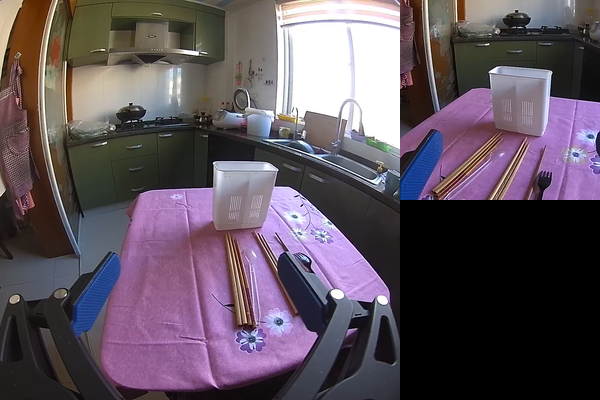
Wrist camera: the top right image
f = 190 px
width of the white utensil holder @ column 520, row 105 in scene: 14.1 cm
sensor-to-white utensil holder @ column 520, row 105 distance: 43.7 cm
